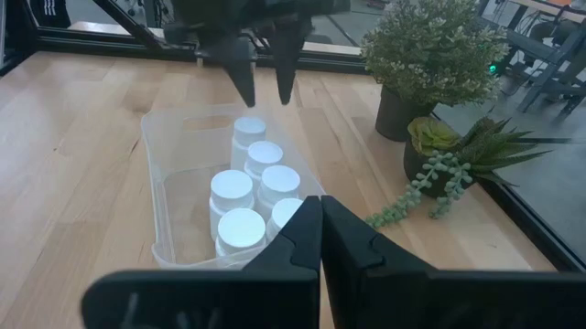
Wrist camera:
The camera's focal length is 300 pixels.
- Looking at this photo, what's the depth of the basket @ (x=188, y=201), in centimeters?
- 32.9 cm
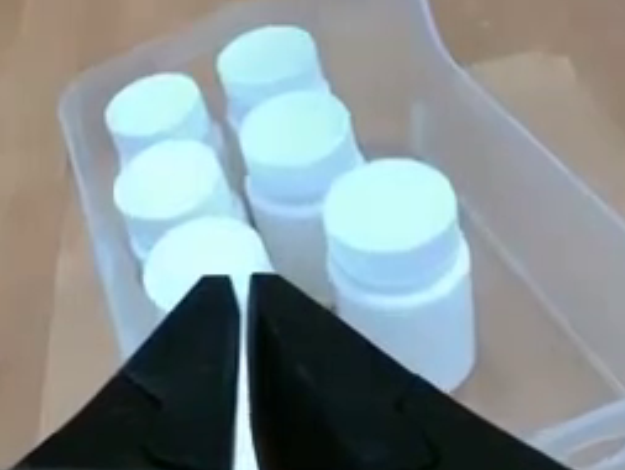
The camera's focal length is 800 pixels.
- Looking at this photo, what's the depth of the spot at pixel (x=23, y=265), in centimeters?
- 34.2 cm
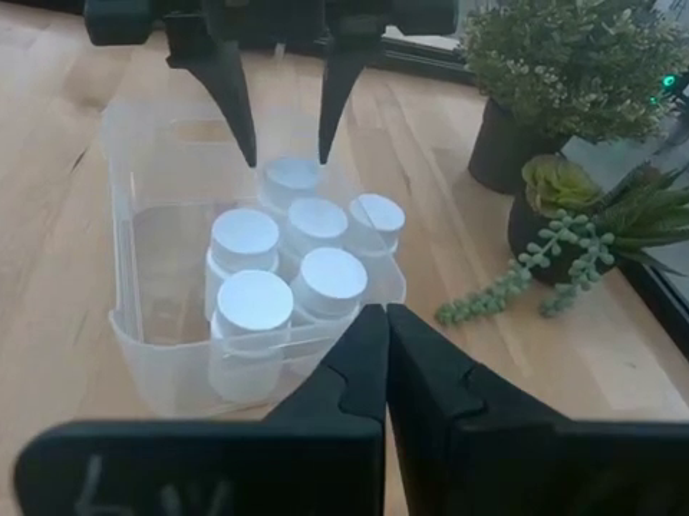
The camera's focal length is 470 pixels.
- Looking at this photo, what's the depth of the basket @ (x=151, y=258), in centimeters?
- 31.5 cm
